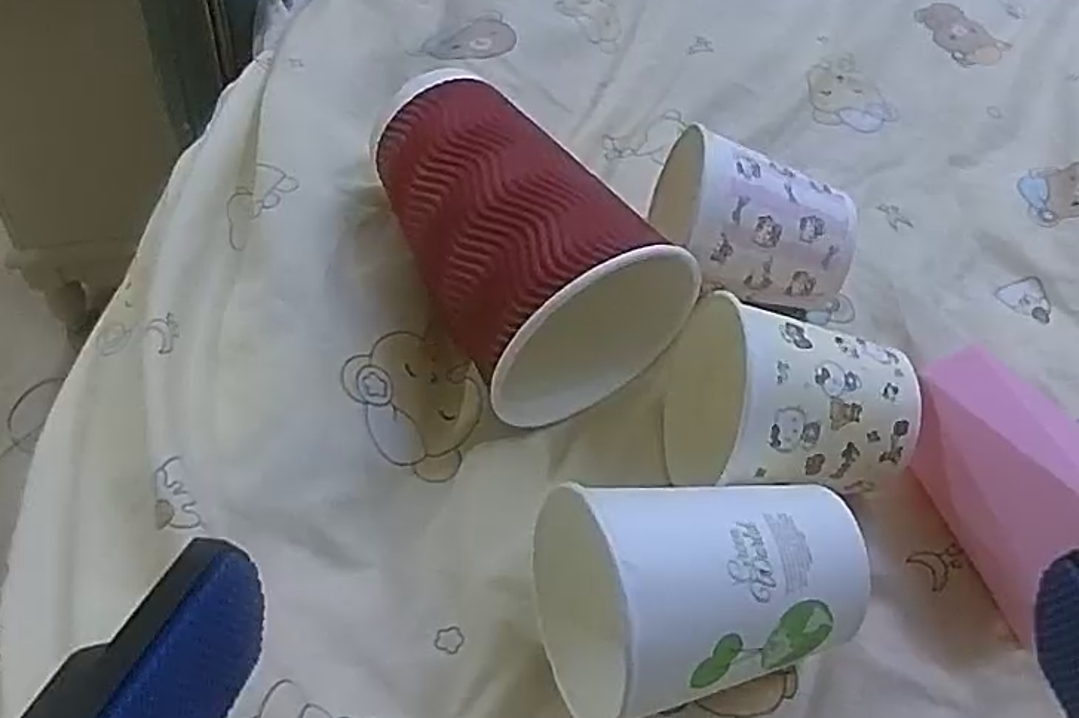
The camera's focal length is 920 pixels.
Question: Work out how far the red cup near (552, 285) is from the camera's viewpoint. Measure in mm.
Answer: 286 millimeters

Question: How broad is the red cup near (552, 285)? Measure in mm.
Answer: 74 millimeters

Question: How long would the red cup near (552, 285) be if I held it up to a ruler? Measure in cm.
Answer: 13.4 centimeters

